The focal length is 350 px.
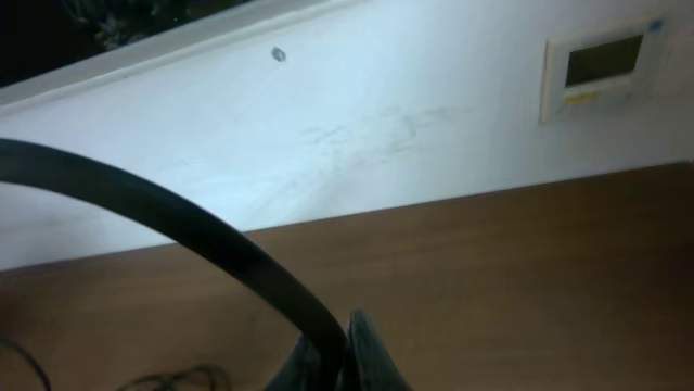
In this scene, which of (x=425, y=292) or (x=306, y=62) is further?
(x=425, y=292)

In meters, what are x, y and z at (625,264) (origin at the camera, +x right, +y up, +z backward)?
(0.389, -0.096, -0.482)

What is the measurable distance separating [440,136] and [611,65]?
0.232 metres

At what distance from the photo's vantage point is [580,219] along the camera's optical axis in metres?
0.546

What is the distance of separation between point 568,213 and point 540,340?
22.3 cm

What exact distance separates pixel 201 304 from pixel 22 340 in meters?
0.415

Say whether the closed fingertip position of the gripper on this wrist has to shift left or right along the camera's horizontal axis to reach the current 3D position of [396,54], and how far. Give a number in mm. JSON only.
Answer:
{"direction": "right", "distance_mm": 71}

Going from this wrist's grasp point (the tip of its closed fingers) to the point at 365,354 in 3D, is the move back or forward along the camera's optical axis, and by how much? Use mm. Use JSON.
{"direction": "back", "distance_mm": 29}

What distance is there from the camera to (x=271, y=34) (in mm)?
462

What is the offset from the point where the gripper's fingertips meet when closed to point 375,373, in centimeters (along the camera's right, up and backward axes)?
(0.6, 0.4, 3.5)

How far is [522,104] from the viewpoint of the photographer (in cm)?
51.3

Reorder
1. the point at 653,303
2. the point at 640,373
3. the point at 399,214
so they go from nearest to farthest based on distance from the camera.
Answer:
the point at 640,373 < the point at 653,303 < the point at 399,214

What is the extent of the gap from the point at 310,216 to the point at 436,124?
0.310m

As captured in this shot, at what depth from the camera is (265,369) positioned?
525mm

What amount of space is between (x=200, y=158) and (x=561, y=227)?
609 mm

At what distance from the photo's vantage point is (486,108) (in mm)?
519

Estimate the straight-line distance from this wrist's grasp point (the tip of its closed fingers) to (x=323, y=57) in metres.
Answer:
0.445

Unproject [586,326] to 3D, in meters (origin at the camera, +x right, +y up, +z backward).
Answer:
(0.308, -0.167, -0.442)

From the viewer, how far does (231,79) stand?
0.510 metres

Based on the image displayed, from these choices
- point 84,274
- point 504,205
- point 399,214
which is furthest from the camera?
point 84,274

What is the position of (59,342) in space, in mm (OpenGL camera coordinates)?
(-559, -290, -685)

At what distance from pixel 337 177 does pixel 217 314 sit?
12.73 inches

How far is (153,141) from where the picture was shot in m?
0.598

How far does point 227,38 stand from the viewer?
1.532ft

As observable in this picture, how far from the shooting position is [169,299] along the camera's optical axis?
0.680 meters

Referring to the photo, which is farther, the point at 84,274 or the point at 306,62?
the point at 84,274

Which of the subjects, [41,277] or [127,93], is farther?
[41,277]
